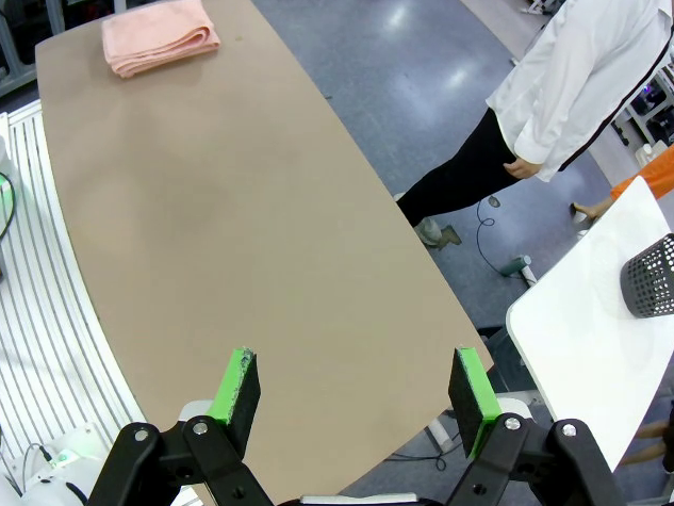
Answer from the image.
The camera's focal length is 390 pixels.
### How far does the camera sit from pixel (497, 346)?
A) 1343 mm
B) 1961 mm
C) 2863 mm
A)

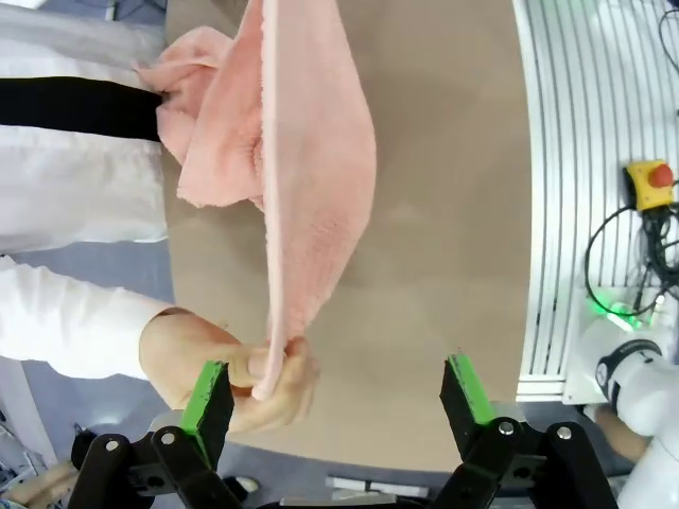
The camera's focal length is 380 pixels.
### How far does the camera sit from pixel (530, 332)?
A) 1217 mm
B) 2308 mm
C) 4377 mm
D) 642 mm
D)

